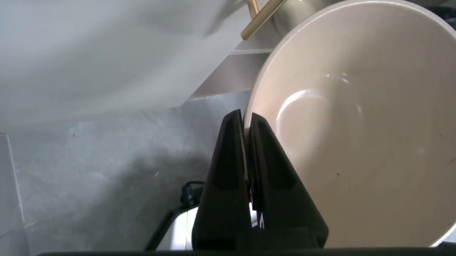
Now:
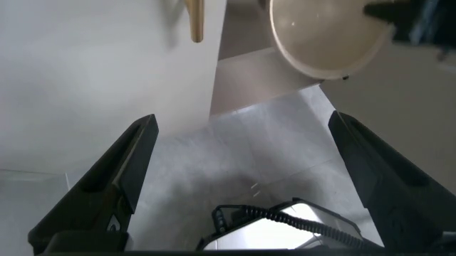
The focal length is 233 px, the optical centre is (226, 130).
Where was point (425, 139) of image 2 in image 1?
hidden
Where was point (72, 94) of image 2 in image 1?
[98, 57]
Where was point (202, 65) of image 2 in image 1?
[217, 53]
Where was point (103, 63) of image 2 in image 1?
[147, 36]
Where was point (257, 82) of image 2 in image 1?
[232, 73]
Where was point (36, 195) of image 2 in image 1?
out of view
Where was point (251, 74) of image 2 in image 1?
[228, 64]
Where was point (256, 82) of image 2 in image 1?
[232, 73]
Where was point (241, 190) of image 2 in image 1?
[200, 171]
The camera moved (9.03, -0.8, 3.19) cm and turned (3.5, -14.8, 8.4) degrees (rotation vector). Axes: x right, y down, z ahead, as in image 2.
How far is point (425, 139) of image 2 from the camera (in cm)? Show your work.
Match in image 1: hidden, so can't triangulate
Estimated depth ≈ 49.1 cm
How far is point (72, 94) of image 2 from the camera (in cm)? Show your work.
Match in image 1: (98, 57)
Lens distortion: small
Corrected for the turn = (98, 57) rotated by (-3.5, 14.8, -8.4) degrees = (162, 92)
Disparity in x = 162 − 72 = 90 px
Pixels from centre = 162 − 226 = -64 px
Depth = (focal length × move right − pixels from centre × move ahead) ÷ disparity = (233 × 9.03 − (-64) × 3.19) ÷ 90 = (2103.99 − (-204.16)) ÷ 90 = 2308.15 ÷ 90 = 25.6 cm
